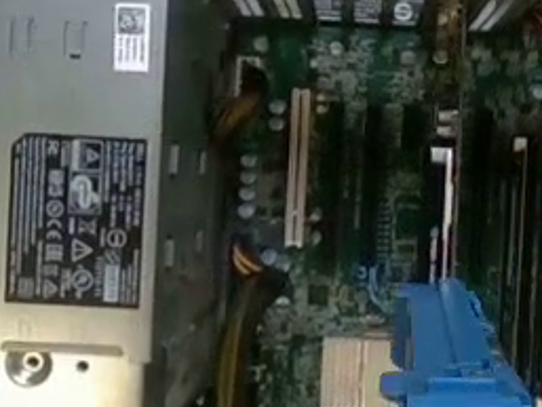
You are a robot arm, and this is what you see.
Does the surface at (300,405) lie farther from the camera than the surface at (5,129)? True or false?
true

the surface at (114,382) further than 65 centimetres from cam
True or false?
false

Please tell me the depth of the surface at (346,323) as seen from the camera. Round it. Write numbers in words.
forty-seven centimetres

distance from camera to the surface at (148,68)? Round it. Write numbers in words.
thirty-two centimetres

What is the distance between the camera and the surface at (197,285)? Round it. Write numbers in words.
forty centimetres

